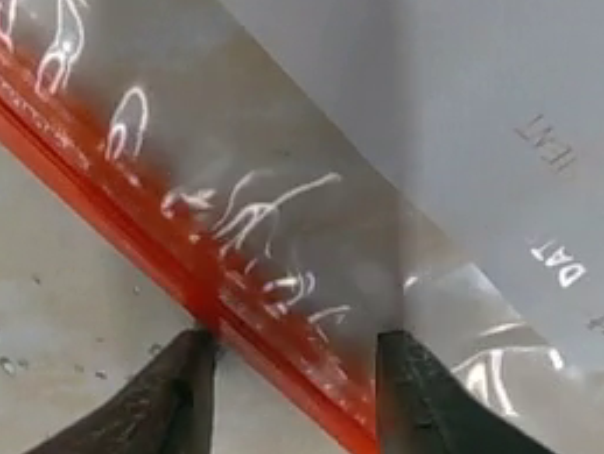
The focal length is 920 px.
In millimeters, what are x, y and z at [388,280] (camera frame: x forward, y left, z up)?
(146, -14, -9)

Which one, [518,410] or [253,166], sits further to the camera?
[518,410]

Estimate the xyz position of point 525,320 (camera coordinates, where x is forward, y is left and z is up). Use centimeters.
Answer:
(15.1, -3.7, -1.5)

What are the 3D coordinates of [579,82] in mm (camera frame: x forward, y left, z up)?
(129, -40, 21)

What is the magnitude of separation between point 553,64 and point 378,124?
1.02 inches

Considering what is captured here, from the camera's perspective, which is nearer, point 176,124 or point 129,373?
point 176,124

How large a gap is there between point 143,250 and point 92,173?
0.049ft

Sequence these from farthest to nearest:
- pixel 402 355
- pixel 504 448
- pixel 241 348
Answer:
pixel 241 348, pixel 402 355, pixel 504 448

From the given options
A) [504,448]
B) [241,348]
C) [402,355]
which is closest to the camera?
[504,448]

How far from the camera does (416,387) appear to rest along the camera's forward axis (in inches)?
4.41

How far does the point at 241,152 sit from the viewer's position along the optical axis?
0.133m

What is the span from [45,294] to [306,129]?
5.0cm

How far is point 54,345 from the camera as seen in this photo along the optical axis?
5.91 inches

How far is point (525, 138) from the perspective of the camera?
0.438 ft

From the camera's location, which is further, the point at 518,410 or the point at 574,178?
the point at 518,410

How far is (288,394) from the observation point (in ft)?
0.513

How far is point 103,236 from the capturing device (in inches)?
5.50

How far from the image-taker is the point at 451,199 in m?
0.138

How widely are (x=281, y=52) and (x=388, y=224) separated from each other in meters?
0.032

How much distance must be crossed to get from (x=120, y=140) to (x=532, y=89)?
5.9 cm

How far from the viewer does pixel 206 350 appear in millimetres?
129

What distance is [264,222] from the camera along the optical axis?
0.140 metres
